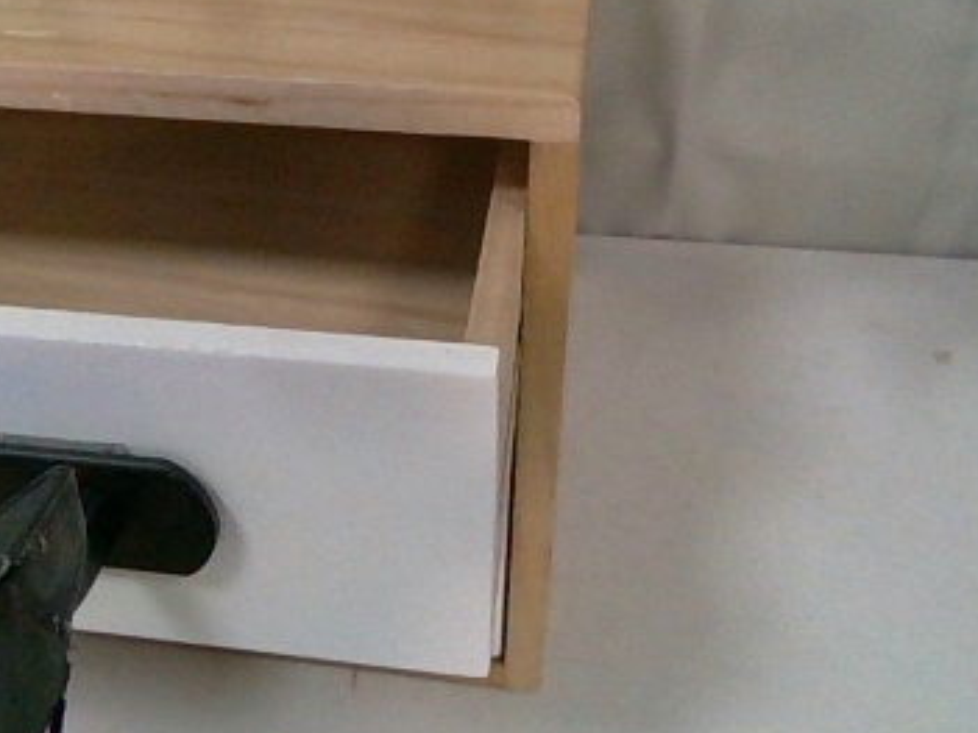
Q1. The drawer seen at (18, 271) — how far ahead of the fingertips along the approach axis?
A1. About 8.9 in

Q2. Measure the sideways offset of the drawer from the jaws.
A2. Left 5.5 in

